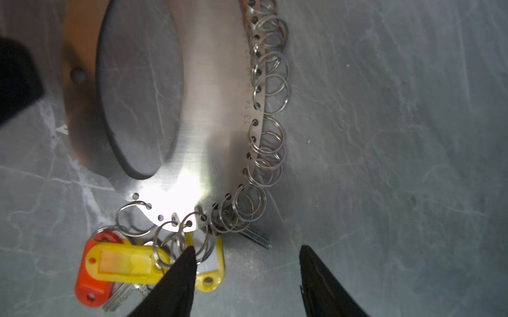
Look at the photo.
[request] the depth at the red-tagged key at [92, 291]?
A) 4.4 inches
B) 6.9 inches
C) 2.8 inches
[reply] A
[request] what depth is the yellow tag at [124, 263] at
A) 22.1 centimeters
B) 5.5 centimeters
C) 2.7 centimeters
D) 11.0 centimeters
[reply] D
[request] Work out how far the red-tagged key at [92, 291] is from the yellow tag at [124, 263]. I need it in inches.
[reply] 1.1 inches
